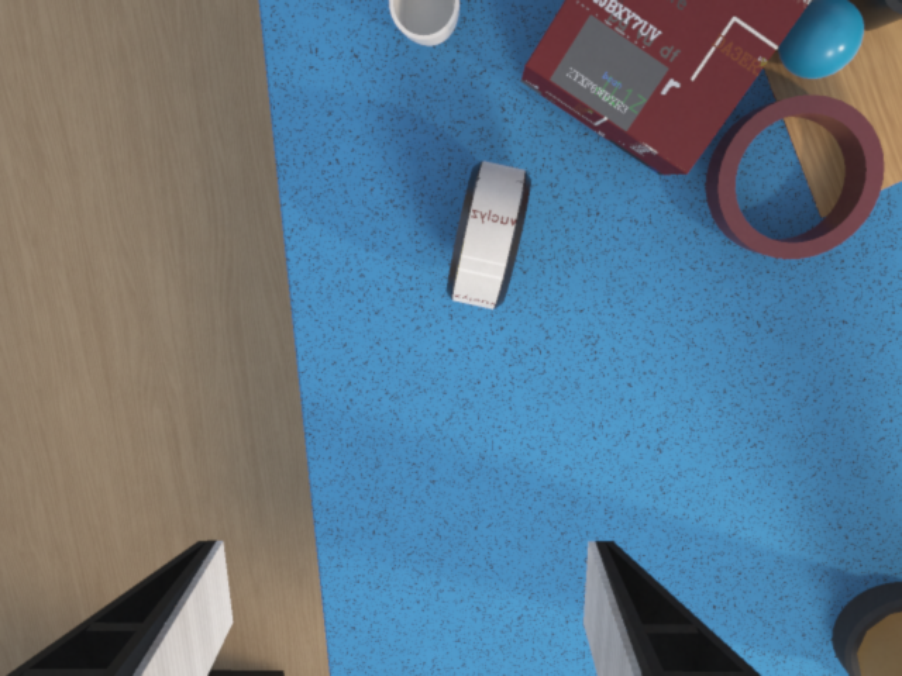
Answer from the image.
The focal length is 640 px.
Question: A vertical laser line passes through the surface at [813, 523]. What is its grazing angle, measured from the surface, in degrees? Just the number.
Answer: 90

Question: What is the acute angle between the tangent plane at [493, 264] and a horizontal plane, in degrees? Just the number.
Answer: 14

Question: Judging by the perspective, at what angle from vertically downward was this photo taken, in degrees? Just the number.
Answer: 14

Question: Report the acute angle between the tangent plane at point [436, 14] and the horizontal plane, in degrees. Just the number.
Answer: 0

